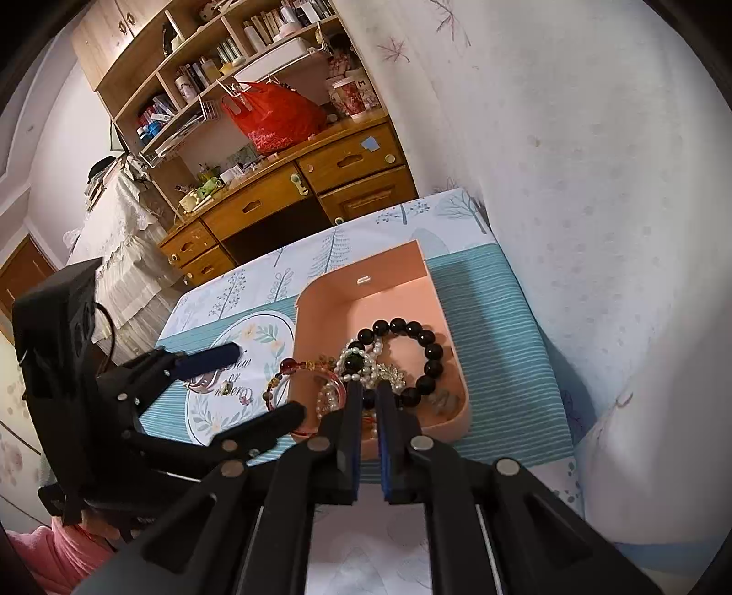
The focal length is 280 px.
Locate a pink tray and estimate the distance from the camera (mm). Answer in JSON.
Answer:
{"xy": [393, 283], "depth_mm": 295}

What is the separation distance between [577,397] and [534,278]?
14.2 centimetres

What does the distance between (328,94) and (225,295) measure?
112.0 cm

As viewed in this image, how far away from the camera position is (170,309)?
122.5cm

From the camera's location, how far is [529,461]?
0.478ft

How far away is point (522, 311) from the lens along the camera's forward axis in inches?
8.67

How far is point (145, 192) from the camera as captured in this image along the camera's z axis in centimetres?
102.4

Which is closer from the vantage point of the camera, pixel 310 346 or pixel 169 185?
pixel 310 346

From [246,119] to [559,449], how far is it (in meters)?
1.25

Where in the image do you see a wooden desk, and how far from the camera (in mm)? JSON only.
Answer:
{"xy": [297, 179], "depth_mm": 877}

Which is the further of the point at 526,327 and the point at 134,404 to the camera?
the point at 526,327

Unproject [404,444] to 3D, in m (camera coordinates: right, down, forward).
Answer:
(0.012, 0.041, 0.082)

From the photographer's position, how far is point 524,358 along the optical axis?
19.3cm

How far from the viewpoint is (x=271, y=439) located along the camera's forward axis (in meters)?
0.12

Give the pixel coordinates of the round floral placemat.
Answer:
[242, 364]

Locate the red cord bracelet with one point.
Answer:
(292, 379)

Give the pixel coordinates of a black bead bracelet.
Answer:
(427, 352)

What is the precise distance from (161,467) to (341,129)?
99.8cm

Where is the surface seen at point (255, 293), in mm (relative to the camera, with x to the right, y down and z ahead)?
(-180, -35, 423)

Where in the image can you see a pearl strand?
(361, 366)

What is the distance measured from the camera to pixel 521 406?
0.565 feet

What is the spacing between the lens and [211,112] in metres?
0.85

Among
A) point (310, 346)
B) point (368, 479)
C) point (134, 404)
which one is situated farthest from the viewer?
point (310, 346)
